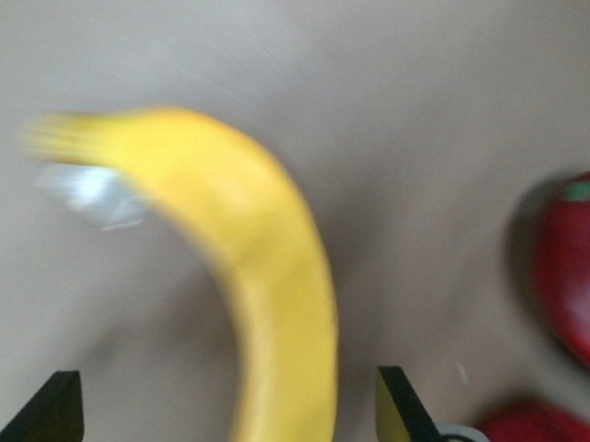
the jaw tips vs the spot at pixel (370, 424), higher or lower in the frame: Higher.
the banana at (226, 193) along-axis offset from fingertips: 1cm.
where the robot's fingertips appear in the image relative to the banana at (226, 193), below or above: Below.
